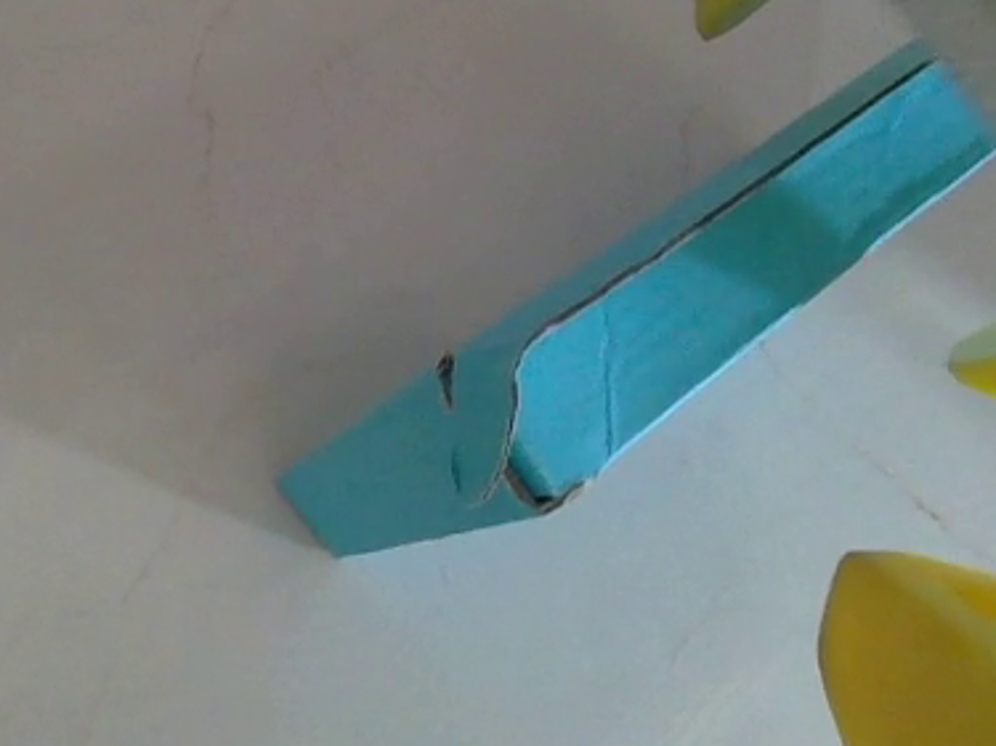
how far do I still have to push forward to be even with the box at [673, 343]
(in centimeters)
About 8.0 cm, forward only.
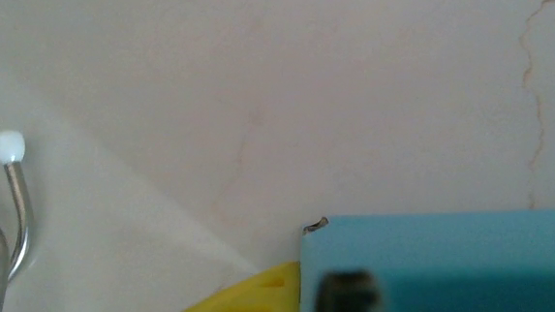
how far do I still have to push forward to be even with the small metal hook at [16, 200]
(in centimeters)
About 5.1 cm, forward only.
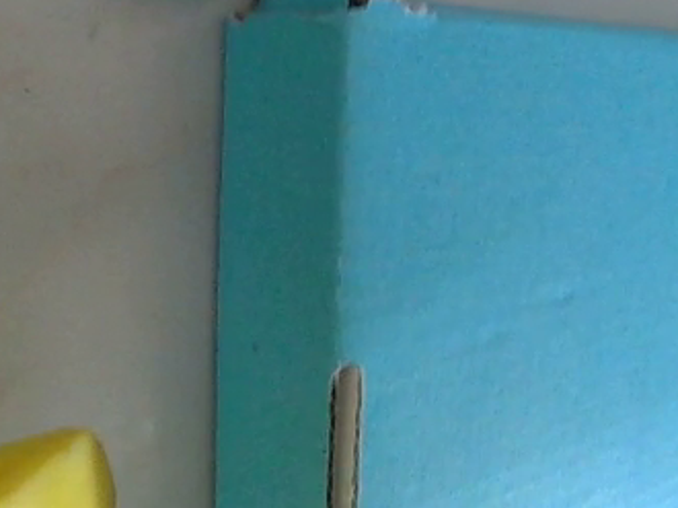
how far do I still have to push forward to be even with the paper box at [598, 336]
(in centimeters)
About 4.1 cm, forward only.
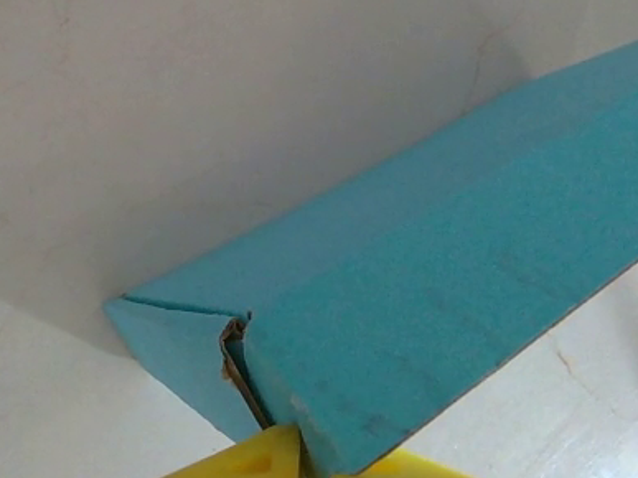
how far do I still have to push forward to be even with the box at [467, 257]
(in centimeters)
About 1.6 cm, forward only.
